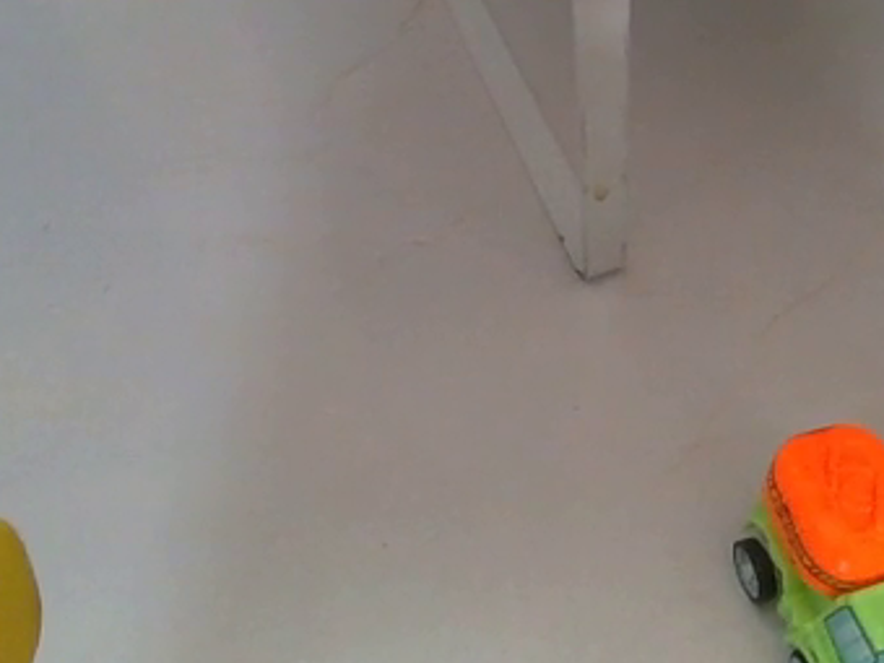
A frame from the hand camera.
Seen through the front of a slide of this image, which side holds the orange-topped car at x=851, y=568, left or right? right
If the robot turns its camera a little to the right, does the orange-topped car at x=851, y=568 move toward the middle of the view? yes
